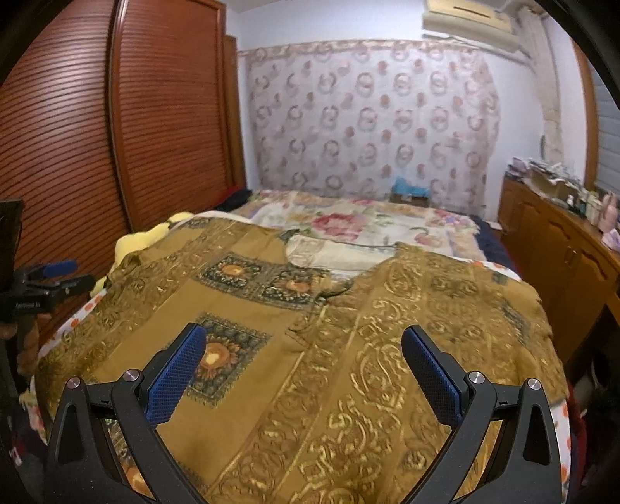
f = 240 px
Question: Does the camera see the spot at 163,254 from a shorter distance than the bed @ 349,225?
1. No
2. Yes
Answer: 2. Yes

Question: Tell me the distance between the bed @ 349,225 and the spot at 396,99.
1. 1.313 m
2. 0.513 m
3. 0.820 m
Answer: 1. 1.313 m

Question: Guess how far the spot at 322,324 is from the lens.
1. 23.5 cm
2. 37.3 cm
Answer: 1. 23.5 cm

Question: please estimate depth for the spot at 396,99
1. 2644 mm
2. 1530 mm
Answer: 2. 1530 mm

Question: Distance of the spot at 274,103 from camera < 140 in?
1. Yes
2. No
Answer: 1. Yes

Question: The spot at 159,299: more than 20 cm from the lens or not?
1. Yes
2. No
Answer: 1. Yes

